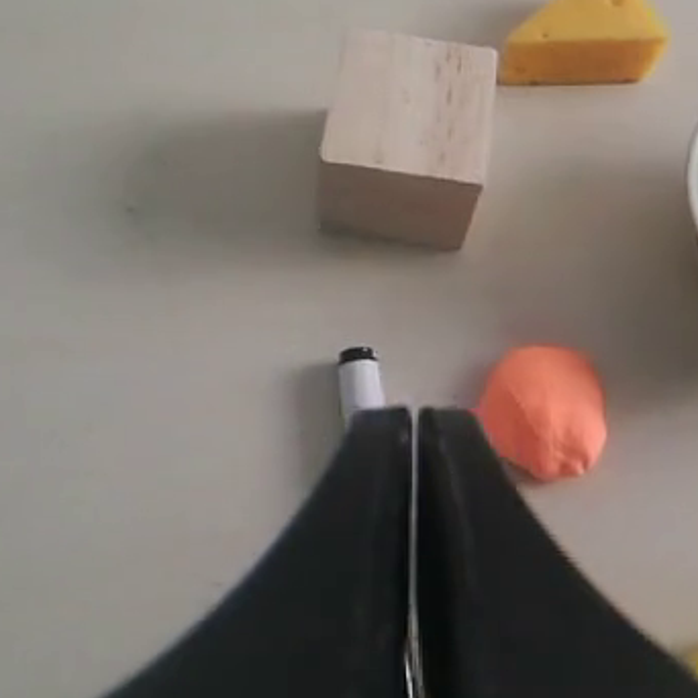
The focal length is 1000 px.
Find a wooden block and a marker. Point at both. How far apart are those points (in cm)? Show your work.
Wooden block: at (407, 133), depth ~ 36.9 cm
Marker: at (358, 364), depth ~ 37.4 cm
Gap in the image plane ~ 8.8 cm
Depth gap = 37.4 - 36.9 = 0.5 cm
Distance = sqrt(gap in the image plane**2 + depth gap**2) = sqrt(8.8**2 + 0.5**2) = 8.8 cm
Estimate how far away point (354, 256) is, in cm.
41.0
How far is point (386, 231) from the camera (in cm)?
40.6
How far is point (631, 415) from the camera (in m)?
0.39
